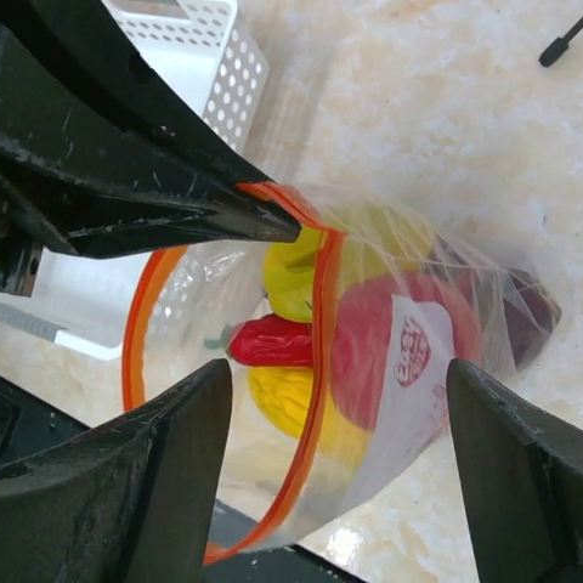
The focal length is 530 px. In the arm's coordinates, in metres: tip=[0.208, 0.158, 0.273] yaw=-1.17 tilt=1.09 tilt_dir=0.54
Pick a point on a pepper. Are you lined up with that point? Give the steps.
Pepper: pixel (260, 346)
Spot straight below the gripper: (344, 368)
Error right in the image ≈ -0.061 m
Error up in the image ≈ 0.016 m
Image right, in the arm's axes = (cos(yaw), sin(yaw)) = (cos(-1.17), sin(-1.17)) = (0.390, -0.921)
Image up, in the arm's axes = (-sin(yaw), cos(yaw)) = (0.921, 0.390)
Move = error right * image right + error up * image up = -0.061 * (0.390, -0.921) + 0.016 * (0.921, 0.390) = (-0.009, 0.062) m
New position = tip + move = (0.208, 0.158) + (-0.009, 0.062) = (0.199, 0.220) m
Distance to move = sqrt((-0.009)^2 + 0.062^2) = 0.063 m
Lined up (within 0.02 m)? 0.063 >= 0.02, so no
